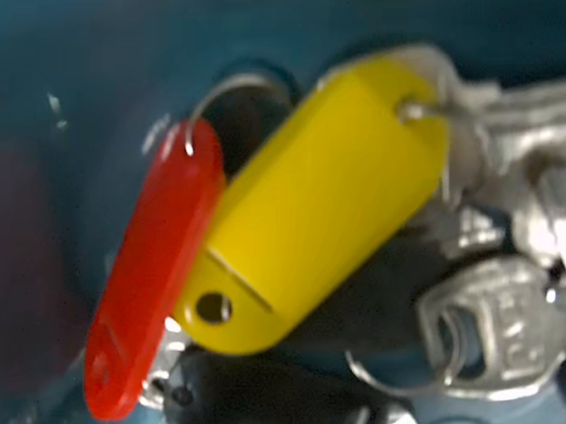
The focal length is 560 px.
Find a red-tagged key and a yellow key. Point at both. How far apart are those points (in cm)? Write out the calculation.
Red-tagged key: pixel (185, 179), depth ~ 7.6 cm
Yellow key: pixel (345, 172), depth ~ 7.1 cm
Offset in the image plane ~ 2.1 cm
Depth offset = 7.6 - 7.1 = 0.5 cm
Total distance = sqrt(offset in the image plane**2 + depth offset**2) = sqrt(2.1**2 + 0.5**2) = 2.2 cm
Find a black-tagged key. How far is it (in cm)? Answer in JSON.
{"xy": [262, 414], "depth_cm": 10.2}
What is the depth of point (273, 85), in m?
0.079
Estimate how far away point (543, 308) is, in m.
0.087
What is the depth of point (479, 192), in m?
0.084
